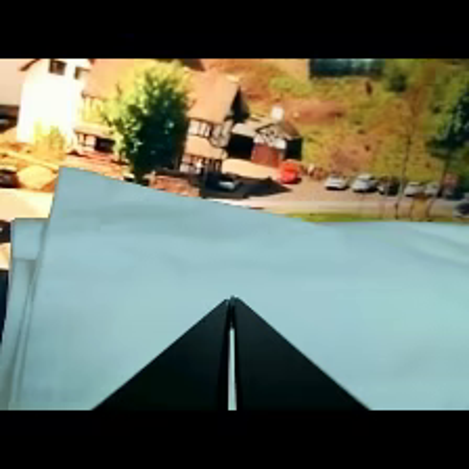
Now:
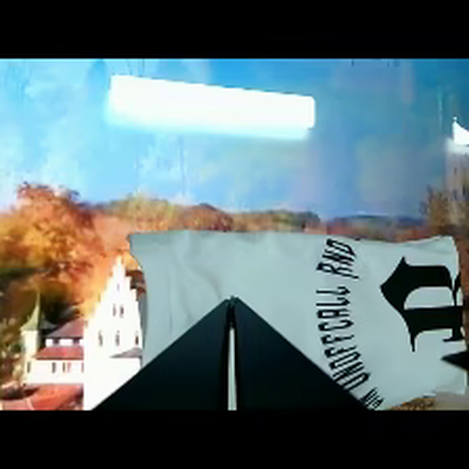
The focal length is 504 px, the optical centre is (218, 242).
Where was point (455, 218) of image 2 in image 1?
out of view
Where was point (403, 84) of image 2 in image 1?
out of view
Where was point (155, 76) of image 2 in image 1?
out of view
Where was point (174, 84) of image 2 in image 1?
out of view
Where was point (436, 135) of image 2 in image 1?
out of view
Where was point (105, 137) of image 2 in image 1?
out of view
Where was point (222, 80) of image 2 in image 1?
out of view
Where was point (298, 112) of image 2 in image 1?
out of view
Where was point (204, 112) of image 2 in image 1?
out of view
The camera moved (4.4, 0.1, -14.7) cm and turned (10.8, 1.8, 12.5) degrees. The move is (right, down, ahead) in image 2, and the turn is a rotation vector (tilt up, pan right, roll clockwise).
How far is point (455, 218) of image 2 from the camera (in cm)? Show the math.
Match in image 1: out of view, so can't triangulate
Depth ≈ 53.7 cm
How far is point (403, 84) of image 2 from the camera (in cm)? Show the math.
Match in image 1: out of view, so can't triangulate
Depth ≈ 51.9 cm
